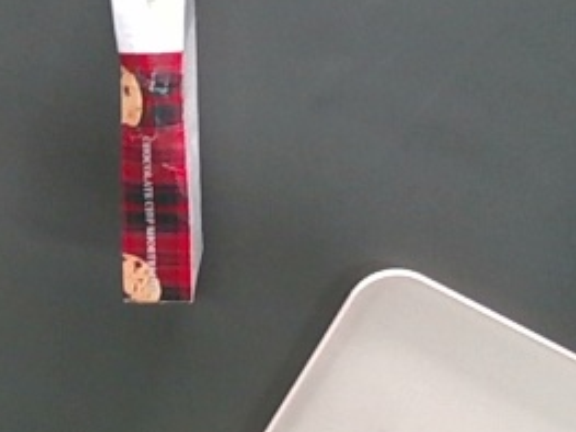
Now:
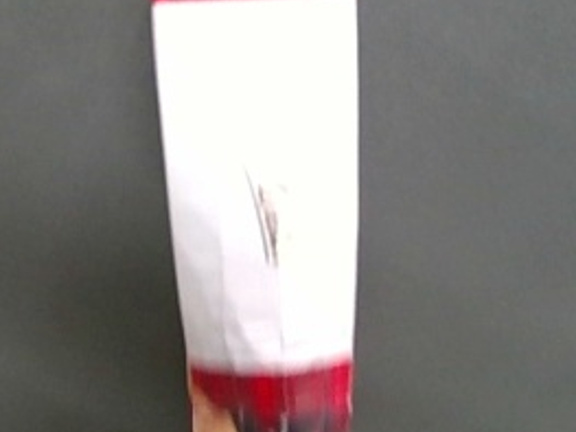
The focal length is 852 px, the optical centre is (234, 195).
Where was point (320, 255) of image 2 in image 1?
[168, 8]
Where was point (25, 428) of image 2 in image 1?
[55, 114]
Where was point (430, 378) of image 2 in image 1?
[253, 94]
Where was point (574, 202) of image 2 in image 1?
[323, 5]
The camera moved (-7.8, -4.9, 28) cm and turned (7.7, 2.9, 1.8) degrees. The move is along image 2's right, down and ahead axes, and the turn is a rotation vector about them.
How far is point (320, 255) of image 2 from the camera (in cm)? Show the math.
In image 1: (168, 8)
Lens distortion: small
Without the rotation = (168, 8) rotated by (-7.7, -2.9, -1.8) degrees = (122, 127)
Shift in x = 122 − 320 = -198 px
Pixels from centre = 122 − 234 = -112 px
Depth = (focal length × move right − pixels from centre × move ahead) / shift = (852 × (-7.8) − (-112) × 28) / (-198) = (-6645.6 − (-3136)) / (-198) = -3509.6 / (-198) = 17.7 cm
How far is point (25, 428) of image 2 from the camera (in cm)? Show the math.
In image 1: (55, 114)
Lens distortion: small
Without the rotation = (55, 114) rotated by (-7.7, -2.9, -1.8) degrees = (9, 235)
Shift in y = 235 − 428 = -193 px
Pixels from centre = 235 − 195 = 40 px
Depth = (focal length × move down − pixels from centre × move ahead) / shift = (852 × (-4.9) − 40 × 28) / (-193) = (-4174.8 − 1120) / (-193) = -5294.8 / (-193) = 27.4 cm
